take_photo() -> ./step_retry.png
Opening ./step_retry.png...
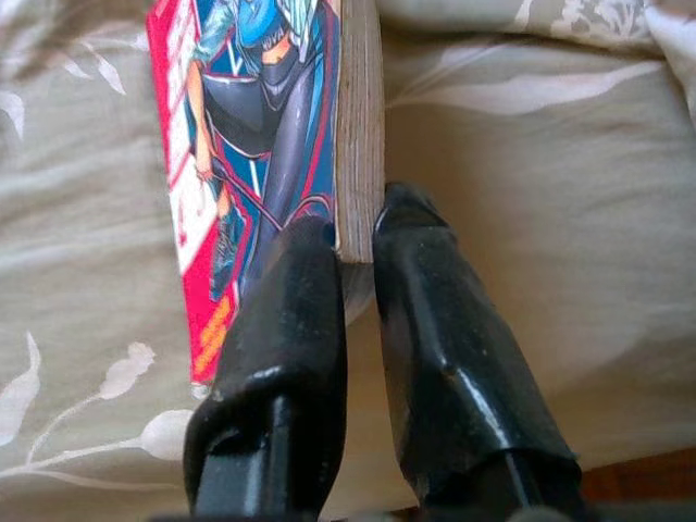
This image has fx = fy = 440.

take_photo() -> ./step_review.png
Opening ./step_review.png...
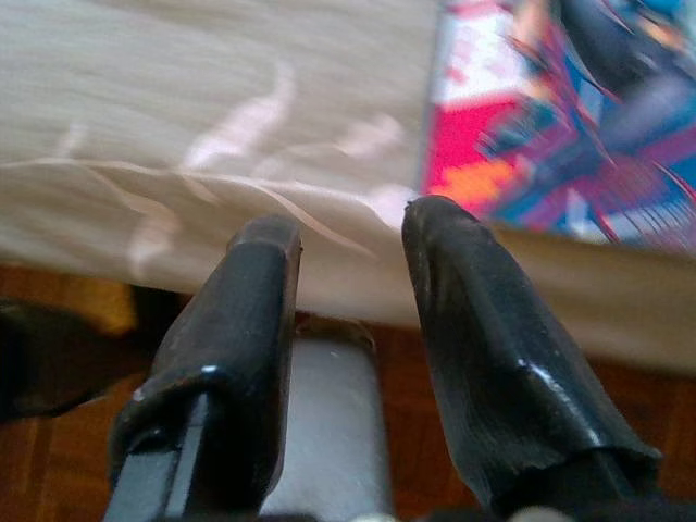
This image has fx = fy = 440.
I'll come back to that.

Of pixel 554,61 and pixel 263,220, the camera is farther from pixel 554,61.
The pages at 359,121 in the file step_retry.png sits 10.0 cm from the camera.
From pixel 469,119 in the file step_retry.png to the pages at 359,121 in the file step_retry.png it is 11.0 cm.
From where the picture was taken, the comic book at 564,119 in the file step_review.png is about 18.6 cm away.
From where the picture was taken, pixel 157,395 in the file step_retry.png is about 19.7 cm away.
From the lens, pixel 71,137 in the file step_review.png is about 21.3 cm away.
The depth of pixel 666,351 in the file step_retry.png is 17.0 cm.
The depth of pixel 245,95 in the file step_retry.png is 16.0 cm.
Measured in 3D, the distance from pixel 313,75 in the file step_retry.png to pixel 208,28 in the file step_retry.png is 10.9 cm.
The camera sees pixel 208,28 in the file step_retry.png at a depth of 19.4 cm.
